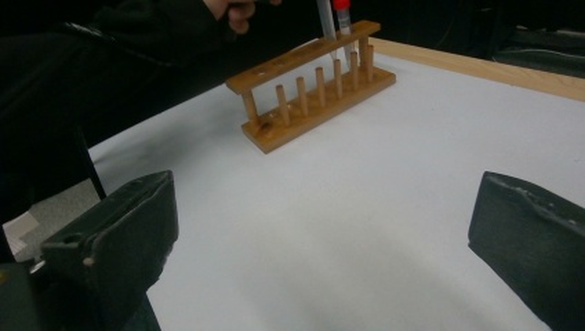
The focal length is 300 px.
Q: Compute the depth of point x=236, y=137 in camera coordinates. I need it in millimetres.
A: Around 433 millimetres.
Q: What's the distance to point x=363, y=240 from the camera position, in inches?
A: 10.7 inches, roughly.
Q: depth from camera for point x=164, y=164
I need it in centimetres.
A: 41.3 centimetres or so.
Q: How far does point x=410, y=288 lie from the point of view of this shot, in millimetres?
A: About 232 millimetres.
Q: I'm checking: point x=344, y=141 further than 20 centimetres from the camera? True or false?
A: true
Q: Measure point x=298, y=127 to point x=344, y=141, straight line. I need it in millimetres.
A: 63 millimetres or so.
